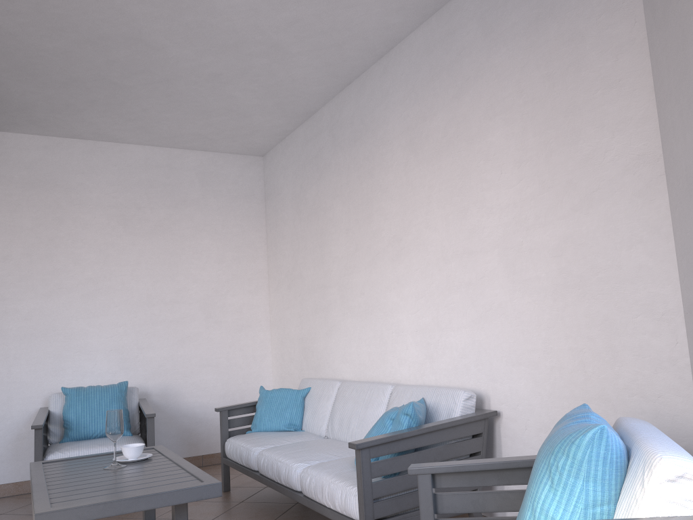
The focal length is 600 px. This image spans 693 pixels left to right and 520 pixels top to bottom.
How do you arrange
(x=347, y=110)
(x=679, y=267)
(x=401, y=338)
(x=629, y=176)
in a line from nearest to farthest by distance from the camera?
(x=679, y=267), (x=629, y=176), (x=401, y=338), (x=347, y=110)

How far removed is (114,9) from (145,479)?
2454 mm

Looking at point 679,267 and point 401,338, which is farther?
point 401,338

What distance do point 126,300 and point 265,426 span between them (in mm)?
1805

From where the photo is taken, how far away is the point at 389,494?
2.64 meters

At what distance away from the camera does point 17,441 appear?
4.69m

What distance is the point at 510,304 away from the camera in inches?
116

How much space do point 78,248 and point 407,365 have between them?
307 cm

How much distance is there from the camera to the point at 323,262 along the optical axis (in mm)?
4782

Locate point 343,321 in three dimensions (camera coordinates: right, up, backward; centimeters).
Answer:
(-2, -46, -448)

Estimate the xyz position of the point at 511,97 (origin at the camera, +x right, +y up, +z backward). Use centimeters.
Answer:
(81, 80, -296)

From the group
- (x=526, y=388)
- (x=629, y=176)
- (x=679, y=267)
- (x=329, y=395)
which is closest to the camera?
(x=679, y=267)

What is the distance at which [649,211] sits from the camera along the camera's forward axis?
7.54 feet

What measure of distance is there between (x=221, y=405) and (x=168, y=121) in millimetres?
2539

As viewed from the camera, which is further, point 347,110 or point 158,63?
point 347,110

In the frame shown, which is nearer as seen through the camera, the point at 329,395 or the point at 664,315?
the point at 664,315

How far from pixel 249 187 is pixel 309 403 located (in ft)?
8.01

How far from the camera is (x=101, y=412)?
4.54 m

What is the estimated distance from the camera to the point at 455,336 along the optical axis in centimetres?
332

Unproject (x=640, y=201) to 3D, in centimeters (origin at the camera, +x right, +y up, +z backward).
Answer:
(114, 23, -233)

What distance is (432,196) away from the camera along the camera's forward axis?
3523mm

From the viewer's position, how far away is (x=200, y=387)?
5405 mm

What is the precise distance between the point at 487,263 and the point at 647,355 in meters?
0.97
